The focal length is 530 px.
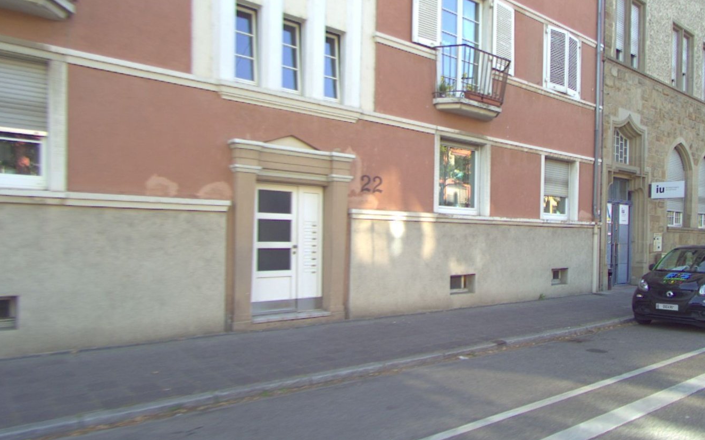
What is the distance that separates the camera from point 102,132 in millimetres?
7091

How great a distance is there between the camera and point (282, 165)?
847 cm

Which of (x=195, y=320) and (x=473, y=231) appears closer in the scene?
(x=195, y=320)

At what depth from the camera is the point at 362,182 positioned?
9.45 meters

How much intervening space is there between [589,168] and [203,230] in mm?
10553

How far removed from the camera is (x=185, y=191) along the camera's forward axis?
7.71m

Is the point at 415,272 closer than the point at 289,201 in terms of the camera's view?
No

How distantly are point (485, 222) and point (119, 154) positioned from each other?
725cm

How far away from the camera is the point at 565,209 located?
44.8 feet

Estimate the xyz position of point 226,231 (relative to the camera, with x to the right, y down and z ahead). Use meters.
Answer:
(-1.84, 0.17, 8.01)

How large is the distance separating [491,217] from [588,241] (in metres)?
4.15

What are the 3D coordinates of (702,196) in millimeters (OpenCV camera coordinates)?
(13128, -857, 18797)

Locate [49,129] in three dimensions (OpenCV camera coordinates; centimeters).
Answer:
(-367, -105, 684)

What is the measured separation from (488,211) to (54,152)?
8056mm

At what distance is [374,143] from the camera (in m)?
9.60

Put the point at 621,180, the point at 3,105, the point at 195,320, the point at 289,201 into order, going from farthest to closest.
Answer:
1. the point at 621,180
2. the point at 289,201
3. the point at 195,320
4. the point at 3,105

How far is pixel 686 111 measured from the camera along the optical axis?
17415 mm

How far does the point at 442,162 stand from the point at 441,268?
7.78 feet

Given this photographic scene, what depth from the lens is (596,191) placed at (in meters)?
14.0

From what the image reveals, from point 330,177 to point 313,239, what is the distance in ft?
3.45

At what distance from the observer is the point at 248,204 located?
26.5 feet

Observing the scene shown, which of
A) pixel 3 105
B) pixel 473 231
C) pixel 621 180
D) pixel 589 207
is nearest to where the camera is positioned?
pixel 3 105

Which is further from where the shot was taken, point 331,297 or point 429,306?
point 429,306
